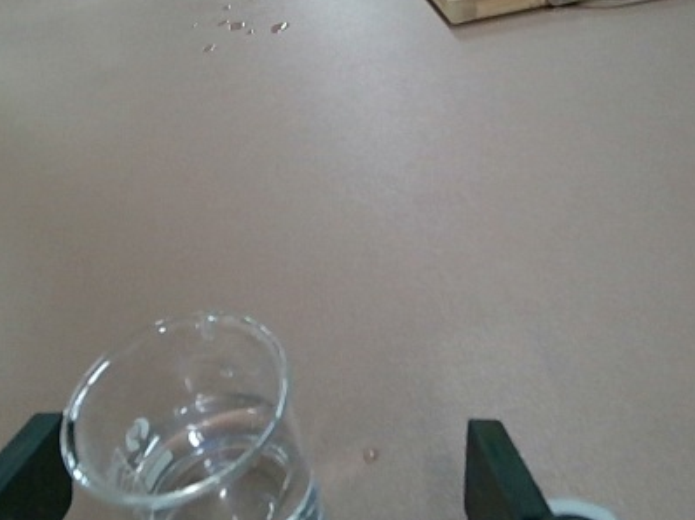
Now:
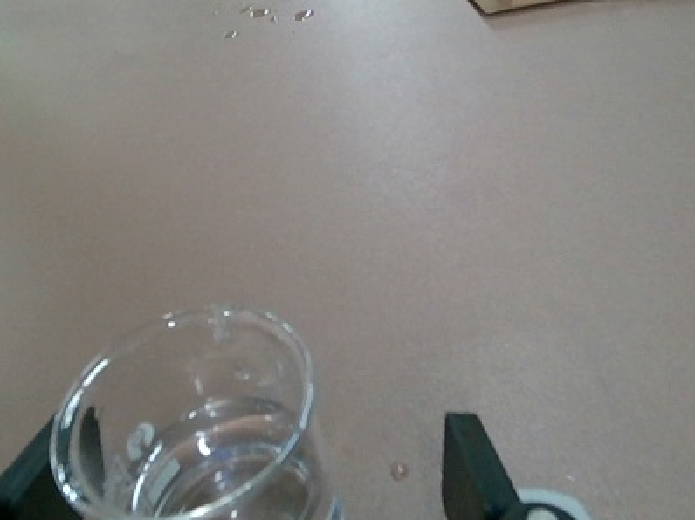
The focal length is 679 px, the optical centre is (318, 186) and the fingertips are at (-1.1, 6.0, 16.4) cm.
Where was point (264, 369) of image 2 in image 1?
[246, 367]
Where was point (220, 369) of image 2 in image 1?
[207, 368]
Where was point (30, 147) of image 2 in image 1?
[19, 162]
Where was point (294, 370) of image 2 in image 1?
[272, 368]
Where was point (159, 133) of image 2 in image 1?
[143, 146]
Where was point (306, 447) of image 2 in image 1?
[285, 435]
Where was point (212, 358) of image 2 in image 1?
[199, 359]
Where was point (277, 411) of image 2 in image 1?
[258, 405]
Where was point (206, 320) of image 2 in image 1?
[194, 325]
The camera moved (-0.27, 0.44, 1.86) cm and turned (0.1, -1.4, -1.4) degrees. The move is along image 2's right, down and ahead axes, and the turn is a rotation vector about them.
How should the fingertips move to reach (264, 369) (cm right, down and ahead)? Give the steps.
Same point in image 1: (246, 367)
Lens distortion: small
With the camera's turn undone = (246, 367) rotated by (-0.1, 1.4, 1.4) degrees = (258, 366)
Shift in x = 258 - 264 = -6 px, too small to triangulate
Depth ≈ 15.4 cm
Right of the camera = (x - centre x) · depth / focal length = (264 - 318) · 15.4 / 679 = -1.2 cm
Down from the camera = (y - centre y) · depth / focal length = (369 - 186) · 15.4 / 679 = 4.2 cm
Offset = (right, down, depth) - fingertips = (-1.2, 4.2, 15.4) - (-1.1, 6.0, 16.4) = (-0.1, -1.8, -1.0) cm
Between the fingers? no
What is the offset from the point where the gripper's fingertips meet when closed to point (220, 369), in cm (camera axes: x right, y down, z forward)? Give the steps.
Same point in image 1: (207, 368)
Lens distortion: small
With the camera's turn undone = (207, 368) rotated by (-0.1, 1.4, 1.4) degrees = (220, 366)
Shift in y = 366 - 369 = -3 px, too small to triangulate
Depth ≈ 15.1 cm
Right of the camera = (x - centre x) · depth / focal length = (220 - 318) · 15.1 / 679 = -2.2 cm
Down from the camera = (y - centre y) · depth / focal length = (369 - 186) · 15.1 / 679 = 4.1 cm
Offset = (right, down, depth) - fingertips = (-2.2, 4.1, 15.1) - (-1.1, 6.0, 16.4) = (-1.1, -1.9, -1.3) cm
Between the fingers? no
